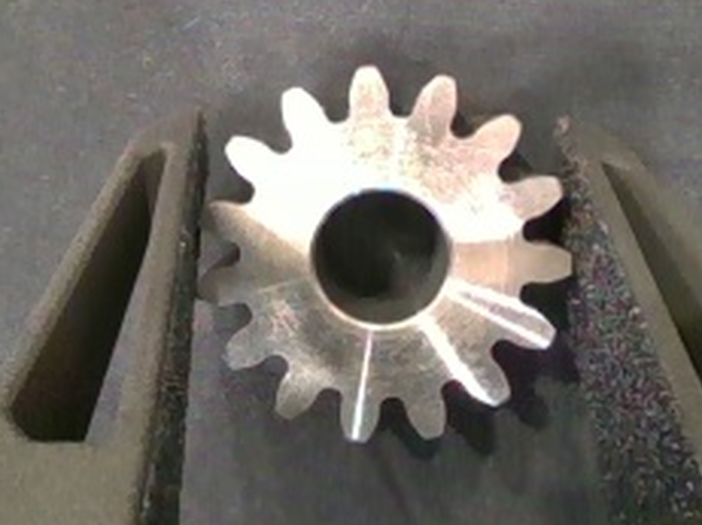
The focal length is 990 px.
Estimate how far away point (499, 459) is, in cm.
13.2
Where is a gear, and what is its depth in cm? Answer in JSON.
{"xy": [390, 262], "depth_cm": 12.1}
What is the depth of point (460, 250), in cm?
11.2
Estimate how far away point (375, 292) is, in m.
0.122
